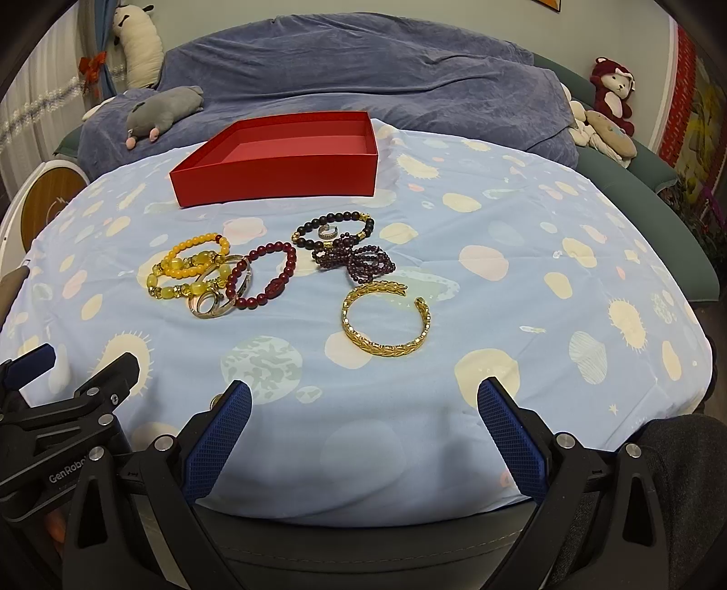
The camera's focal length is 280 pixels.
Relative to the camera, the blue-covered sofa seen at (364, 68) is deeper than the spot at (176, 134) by 192 millimetres.
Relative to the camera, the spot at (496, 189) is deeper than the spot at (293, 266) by 116 millimetres.
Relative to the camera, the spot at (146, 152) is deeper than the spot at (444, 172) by 390 millimetres.
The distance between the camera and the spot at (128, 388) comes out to 105 millimetres.
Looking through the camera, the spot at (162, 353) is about 157 millimetres away.
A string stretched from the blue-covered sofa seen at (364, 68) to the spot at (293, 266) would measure 1273 millimetres.
